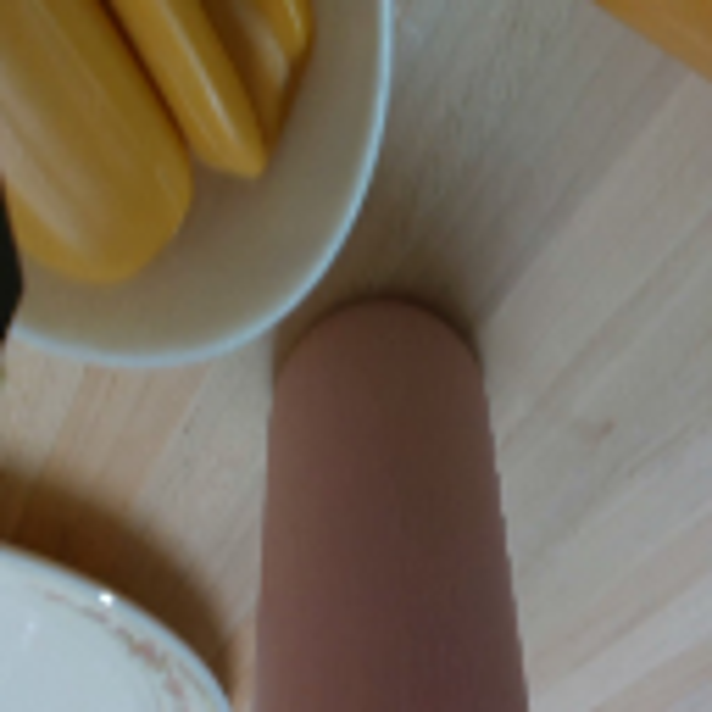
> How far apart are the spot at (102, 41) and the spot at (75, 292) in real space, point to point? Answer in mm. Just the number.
43
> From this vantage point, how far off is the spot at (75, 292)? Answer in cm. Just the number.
15.5
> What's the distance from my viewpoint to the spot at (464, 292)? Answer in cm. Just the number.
21.1
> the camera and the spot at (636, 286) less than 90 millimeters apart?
no
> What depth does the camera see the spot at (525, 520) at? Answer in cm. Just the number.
28.0
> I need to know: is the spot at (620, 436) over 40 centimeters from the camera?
no
